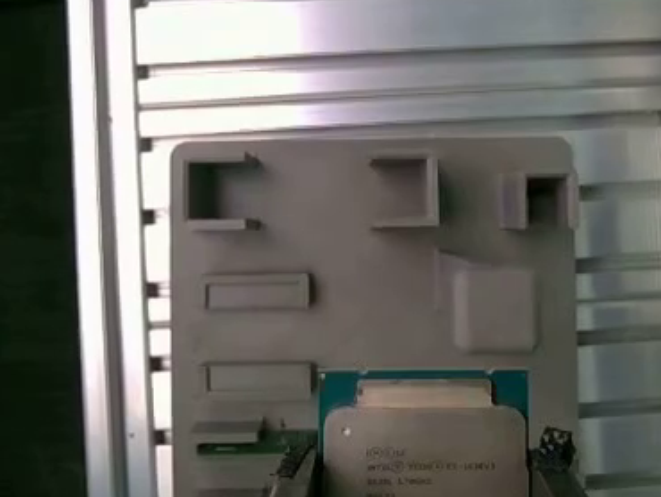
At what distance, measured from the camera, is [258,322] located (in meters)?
0.386

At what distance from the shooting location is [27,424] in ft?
4.122

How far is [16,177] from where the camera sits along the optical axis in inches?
48.94

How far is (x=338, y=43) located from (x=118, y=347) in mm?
207

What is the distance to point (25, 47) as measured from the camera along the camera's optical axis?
1230 millimetres

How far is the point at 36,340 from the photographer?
1.250 m

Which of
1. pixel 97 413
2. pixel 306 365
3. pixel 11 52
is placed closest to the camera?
pixel 306 365

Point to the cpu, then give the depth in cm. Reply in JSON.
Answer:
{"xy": [424, 481], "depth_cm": 15.0}

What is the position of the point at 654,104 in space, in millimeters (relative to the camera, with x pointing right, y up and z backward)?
(181, 80, -377)

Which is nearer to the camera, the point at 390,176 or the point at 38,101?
the point at 390,176

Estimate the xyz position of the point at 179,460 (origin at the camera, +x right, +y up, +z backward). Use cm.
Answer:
(-8.0, -11.2, -39.3)

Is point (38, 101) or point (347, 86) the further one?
point (38, 101)

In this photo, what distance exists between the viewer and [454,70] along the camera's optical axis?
1.255ft

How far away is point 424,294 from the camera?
0.382 m

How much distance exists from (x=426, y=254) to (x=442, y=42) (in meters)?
0.117

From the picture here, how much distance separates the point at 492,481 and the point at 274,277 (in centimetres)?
23.7

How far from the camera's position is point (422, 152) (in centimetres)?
34.1

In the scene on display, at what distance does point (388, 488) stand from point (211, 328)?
248 millimetres
